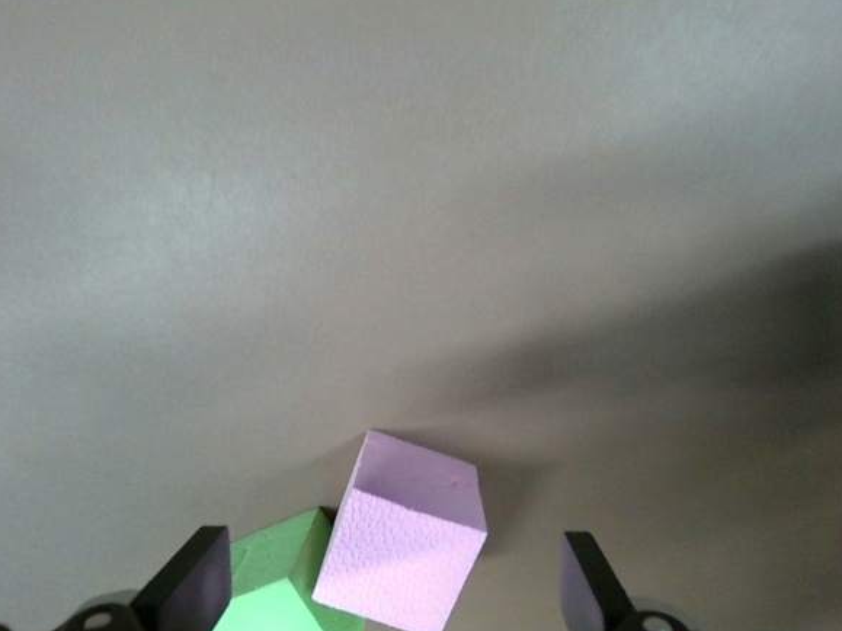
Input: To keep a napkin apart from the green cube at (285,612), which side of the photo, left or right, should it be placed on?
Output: right
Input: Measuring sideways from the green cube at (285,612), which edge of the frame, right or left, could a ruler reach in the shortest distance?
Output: left
